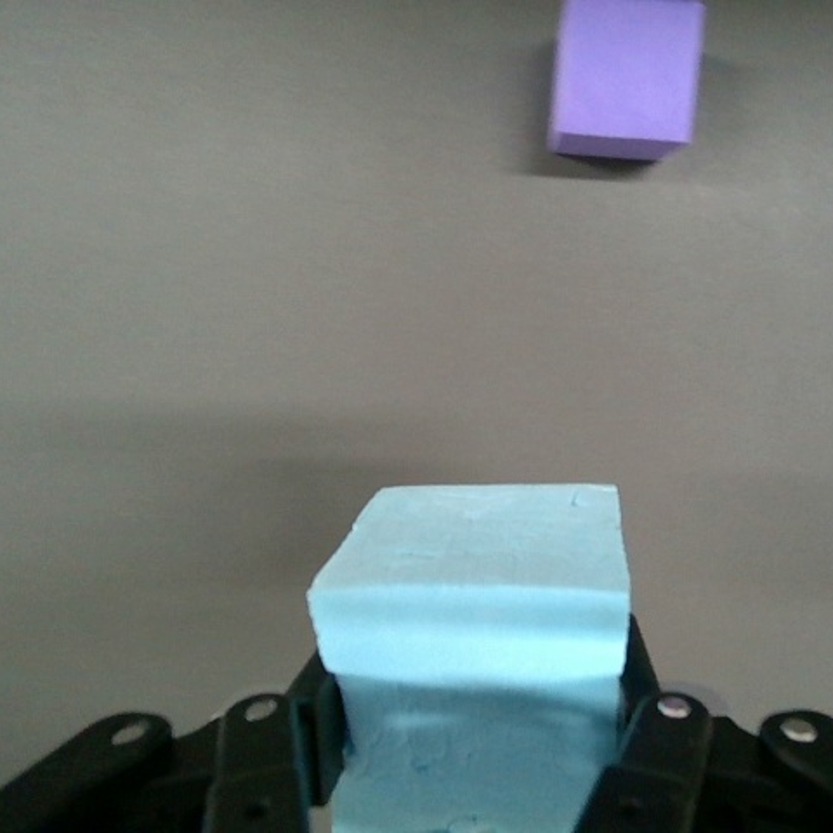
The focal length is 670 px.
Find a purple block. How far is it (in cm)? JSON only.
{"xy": [625, 80], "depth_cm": 30.7}
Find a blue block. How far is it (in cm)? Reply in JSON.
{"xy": [472, 590], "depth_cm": 11.7}
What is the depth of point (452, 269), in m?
0.379
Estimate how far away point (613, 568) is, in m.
0.125
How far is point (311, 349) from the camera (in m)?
0.387
